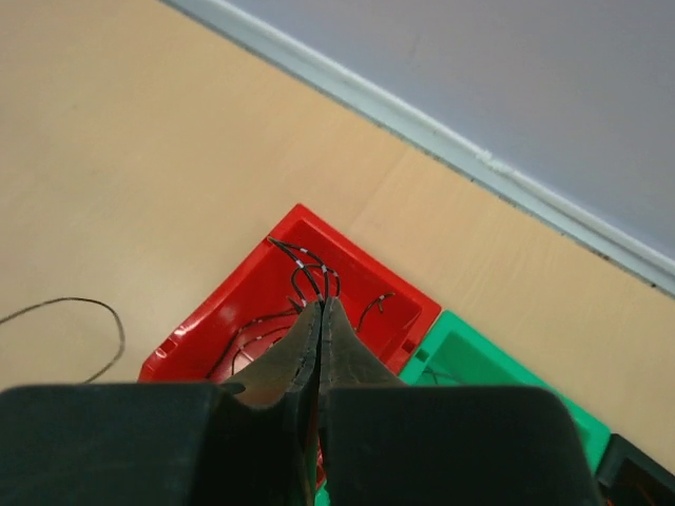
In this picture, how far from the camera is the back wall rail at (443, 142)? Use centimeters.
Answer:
43 cm
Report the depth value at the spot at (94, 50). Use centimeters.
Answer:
43 cm
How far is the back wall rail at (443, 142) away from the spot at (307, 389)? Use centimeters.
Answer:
40 cm
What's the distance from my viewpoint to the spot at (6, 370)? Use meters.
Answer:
0.30 m
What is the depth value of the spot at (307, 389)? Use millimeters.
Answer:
74 mm
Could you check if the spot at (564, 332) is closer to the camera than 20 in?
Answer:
yes
